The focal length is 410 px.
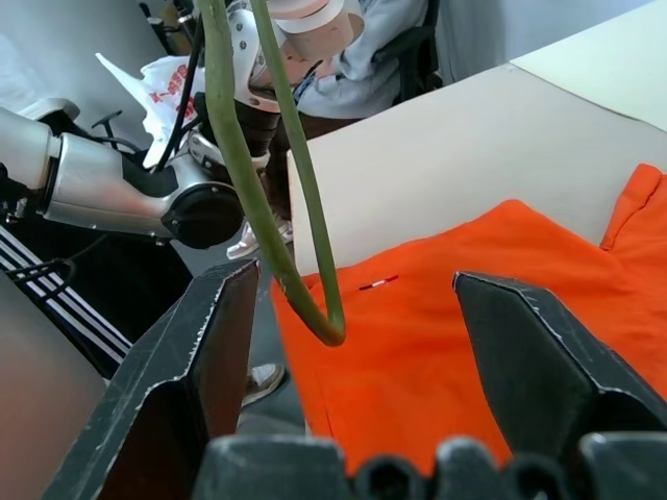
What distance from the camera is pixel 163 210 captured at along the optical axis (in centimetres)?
32.8

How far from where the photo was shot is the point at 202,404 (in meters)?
0.061

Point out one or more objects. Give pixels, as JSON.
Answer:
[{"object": "seated person", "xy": [360, 81]}, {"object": "white plastic bag", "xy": [156, 78]}]

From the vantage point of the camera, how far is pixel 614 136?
43.2 centimetres

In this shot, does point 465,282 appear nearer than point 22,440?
Yes

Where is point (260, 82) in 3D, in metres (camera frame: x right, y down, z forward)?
(-0.047, -0.116, 0.287)

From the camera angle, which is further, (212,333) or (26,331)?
(26,331)

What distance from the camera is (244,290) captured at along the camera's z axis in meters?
0.085

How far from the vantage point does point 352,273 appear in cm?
37.3

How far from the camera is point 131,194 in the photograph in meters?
0.319

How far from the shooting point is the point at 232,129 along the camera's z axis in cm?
8.4

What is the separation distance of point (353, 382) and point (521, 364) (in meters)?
0.218

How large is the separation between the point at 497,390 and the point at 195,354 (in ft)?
0.194

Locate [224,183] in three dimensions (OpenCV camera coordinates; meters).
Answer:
(-0.082, -0.053, 0.331)

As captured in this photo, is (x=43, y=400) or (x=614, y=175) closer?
(x=43, y=400)

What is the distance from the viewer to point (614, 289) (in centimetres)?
27.6

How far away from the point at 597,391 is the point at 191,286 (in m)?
0.067

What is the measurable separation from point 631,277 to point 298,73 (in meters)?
0.274
